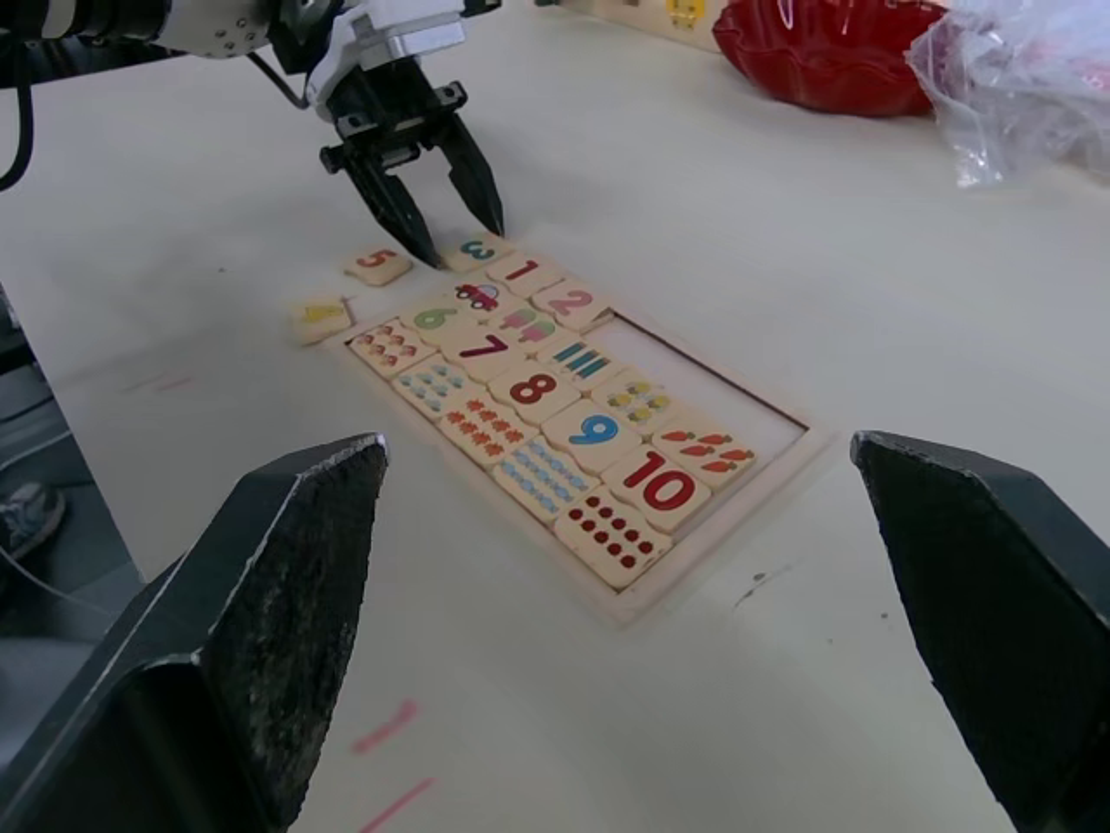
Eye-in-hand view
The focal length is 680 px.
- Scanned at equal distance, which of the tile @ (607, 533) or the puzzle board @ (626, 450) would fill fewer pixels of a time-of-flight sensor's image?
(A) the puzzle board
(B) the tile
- B
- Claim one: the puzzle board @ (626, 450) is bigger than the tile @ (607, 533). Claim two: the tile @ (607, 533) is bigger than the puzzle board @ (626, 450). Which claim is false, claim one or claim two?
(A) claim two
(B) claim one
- A
